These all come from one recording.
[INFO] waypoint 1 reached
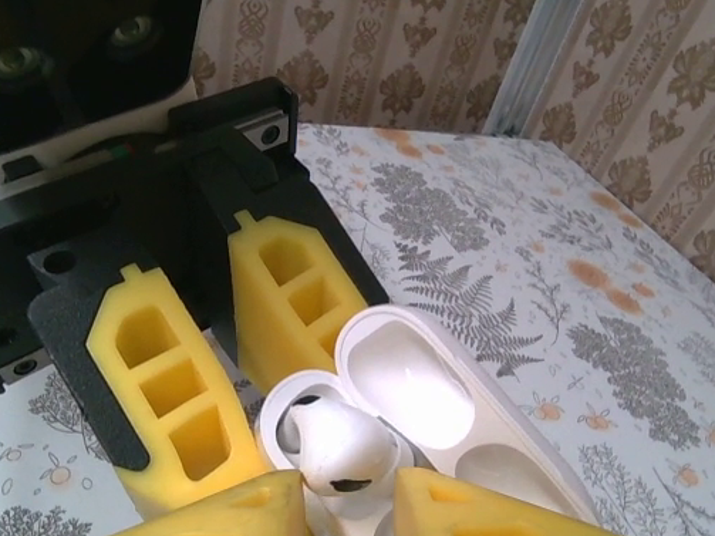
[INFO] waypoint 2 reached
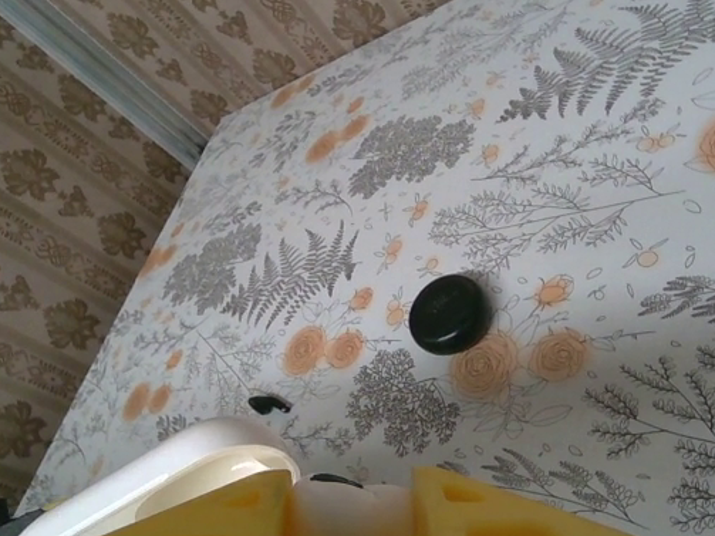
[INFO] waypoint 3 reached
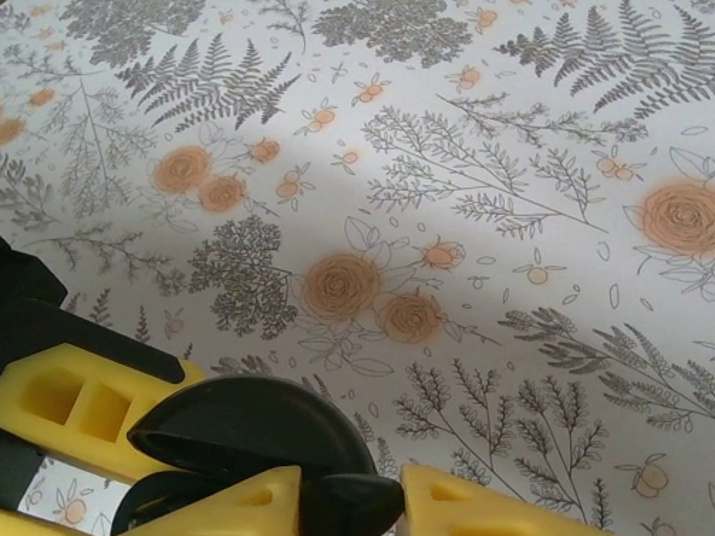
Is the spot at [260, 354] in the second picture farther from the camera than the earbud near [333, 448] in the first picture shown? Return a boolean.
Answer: true
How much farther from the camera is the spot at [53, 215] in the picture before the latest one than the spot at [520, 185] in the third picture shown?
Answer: 40.2 cm
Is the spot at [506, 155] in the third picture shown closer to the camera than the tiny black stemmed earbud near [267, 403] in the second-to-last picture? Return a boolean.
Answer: true
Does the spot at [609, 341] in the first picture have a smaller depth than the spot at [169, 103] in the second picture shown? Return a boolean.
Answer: true
